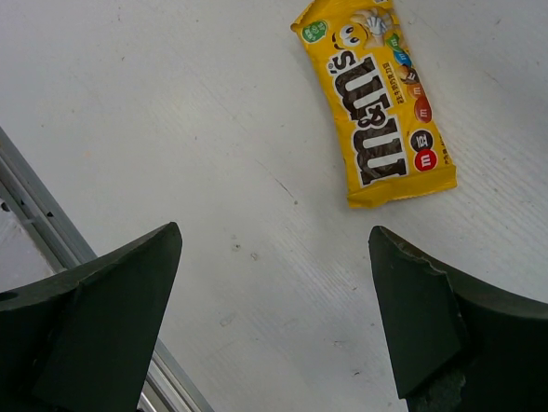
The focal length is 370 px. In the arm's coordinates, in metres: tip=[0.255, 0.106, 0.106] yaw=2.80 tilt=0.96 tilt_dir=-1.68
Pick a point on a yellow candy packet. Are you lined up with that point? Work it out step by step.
Yellow candy packet: pixel (395, 155)
Where the gripper would land, going straight down: (324, 224)
Gap right in the image ≈ 0.045 m
Gap up in the image ≈ 0.039 m
Image right, in the arm's axes = (cos(yaw), sin(yaw)) = (cos(2.80), sin(2.80)) = (-0.942, 0.335)
Image up, in the arm's axes = (-sin(yaw), cos(yaw)) = (-0.335, -0.942)
Move = gap right · image right + gap up · image up = 0.045 · (-0.942, 0.335) + 0.039 · (-0.335, -0.942) = (-0.055, -0.022) m
New position = tip + move = (0.255, 0.106) + (-0.055, -0.022) = (0.200, 0.084) m
Length of the move = √((-0.055)² + (-0.022)²) = 0.059 m
Lined up (within 0.02 m)? 0.059 ≥ 0.02, so no
